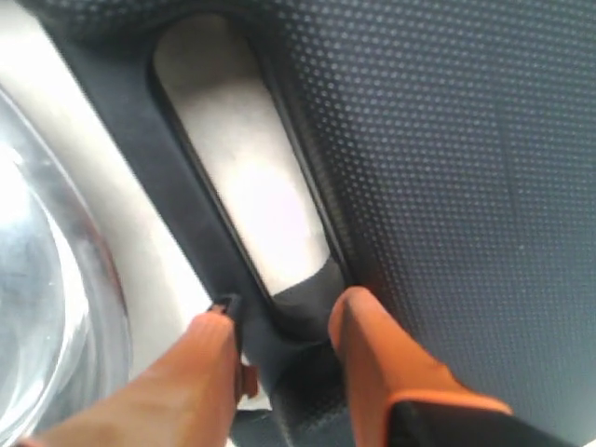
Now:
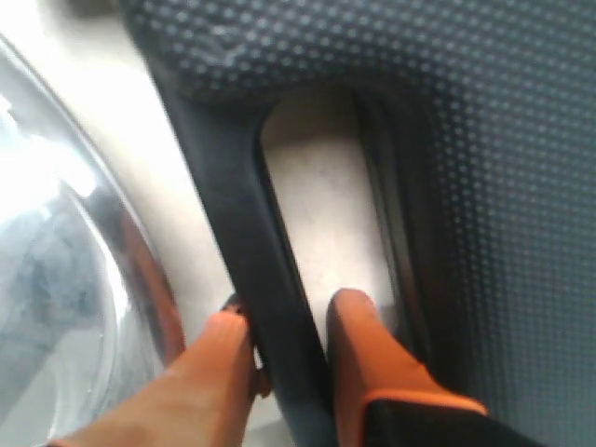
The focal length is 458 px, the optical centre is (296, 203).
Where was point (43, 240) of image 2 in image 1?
out of view
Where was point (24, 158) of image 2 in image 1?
out of view
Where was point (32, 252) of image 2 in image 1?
out of view
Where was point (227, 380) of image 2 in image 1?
on the gripper
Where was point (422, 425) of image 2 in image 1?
on the gripper
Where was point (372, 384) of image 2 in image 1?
on the gripper
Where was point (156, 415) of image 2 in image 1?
on the gripper
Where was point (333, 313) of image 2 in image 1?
on the gripper
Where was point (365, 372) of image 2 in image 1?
on the gripper
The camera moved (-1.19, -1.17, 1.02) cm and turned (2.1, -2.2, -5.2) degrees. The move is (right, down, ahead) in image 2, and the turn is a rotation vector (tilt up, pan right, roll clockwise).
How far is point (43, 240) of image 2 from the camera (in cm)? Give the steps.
In image 1: out of view, so can't triangulate
Depth by eye ≈ 12.0 cm
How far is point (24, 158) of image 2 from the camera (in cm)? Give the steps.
In image 1: out of view, so can't triangulate
Depth by eye ≈ 11.1 cm
